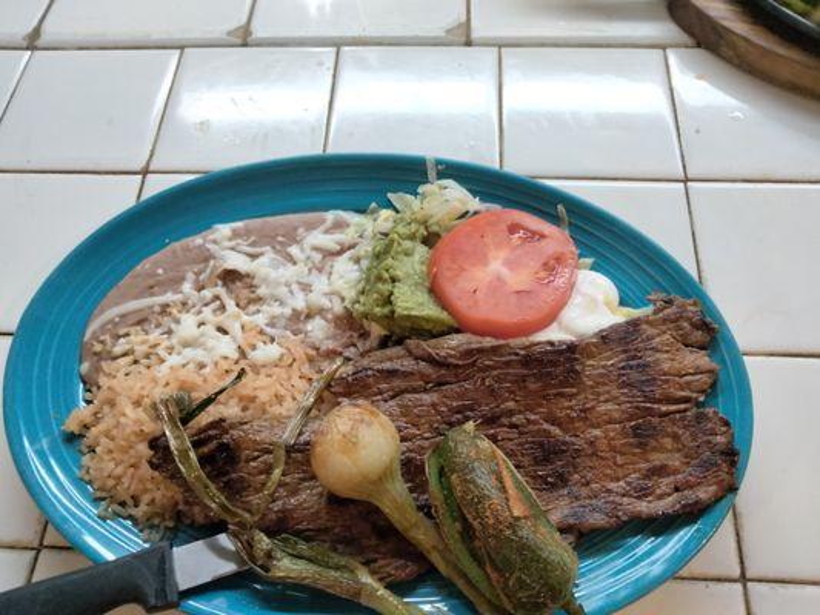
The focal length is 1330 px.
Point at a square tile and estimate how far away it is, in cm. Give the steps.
Location: (245, 106)
Edge pixels: (160, 134), (331, 79)
Apparent size = √((331 − 160)² + (134 − 79)²) = 180 px
Actual size ≈ 11.0 cm
Depth = focal length × actual size ÷ apparent size = 1330 × 11.0 ÷ 180 = 81.3 cm
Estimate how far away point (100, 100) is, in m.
0.823
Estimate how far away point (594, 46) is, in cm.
85.6
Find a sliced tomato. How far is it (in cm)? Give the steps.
Location: (503, 272)
Edge pixels: (430, 279), (577, 266)
Apparent size = √((577 − 430)² + (279 − 266)²) = 148 px
Actual size ≈ 7.1 cm
Depth = focal length × actual size ÷ apparent size = 1330 × 7.1 ÷ 148 = 63.8 cm
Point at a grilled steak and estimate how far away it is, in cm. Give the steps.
Location: (522, 403)
Edge pixels: (157, 468), (716, 412)
Apparent size = √((716 − 157)² + (468 − 412)²) = 562 px
Actual size ≈ 25.1 cm
Depth = focal length × actual size ÷ apparent size = 1330 × 25.1 ÷ 562 = 59.4 cm
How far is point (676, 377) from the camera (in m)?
0.611
